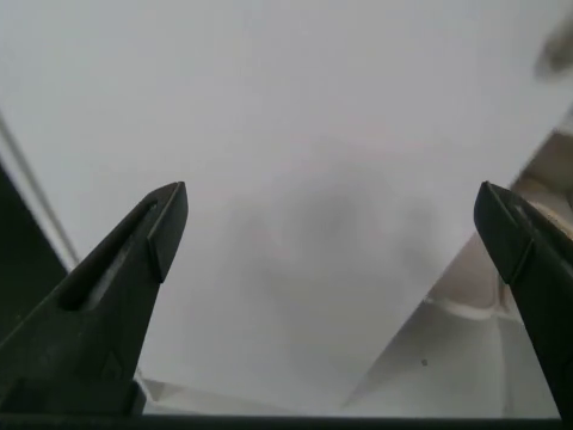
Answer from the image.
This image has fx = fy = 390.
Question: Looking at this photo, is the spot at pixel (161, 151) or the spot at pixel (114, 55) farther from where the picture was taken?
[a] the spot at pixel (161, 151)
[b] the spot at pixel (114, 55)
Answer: a

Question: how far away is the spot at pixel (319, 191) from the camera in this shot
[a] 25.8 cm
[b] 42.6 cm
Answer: a

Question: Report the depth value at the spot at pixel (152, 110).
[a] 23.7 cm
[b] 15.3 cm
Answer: a

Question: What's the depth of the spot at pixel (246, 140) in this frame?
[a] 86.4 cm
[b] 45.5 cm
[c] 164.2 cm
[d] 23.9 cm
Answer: d

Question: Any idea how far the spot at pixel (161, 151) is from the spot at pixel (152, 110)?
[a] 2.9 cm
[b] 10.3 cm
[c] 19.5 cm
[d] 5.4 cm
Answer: a

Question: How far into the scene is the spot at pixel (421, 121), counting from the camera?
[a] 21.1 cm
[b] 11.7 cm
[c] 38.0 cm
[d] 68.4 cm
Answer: a

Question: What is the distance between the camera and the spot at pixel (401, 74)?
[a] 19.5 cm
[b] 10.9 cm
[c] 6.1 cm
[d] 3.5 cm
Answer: a

